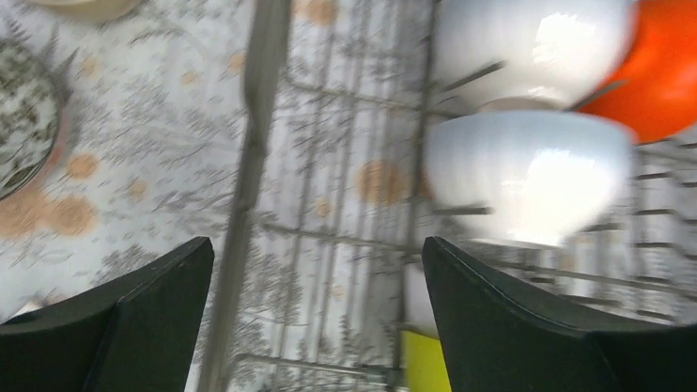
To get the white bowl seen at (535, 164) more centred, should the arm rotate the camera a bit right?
Yes.
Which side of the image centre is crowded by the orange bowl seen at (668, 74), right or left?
Right.
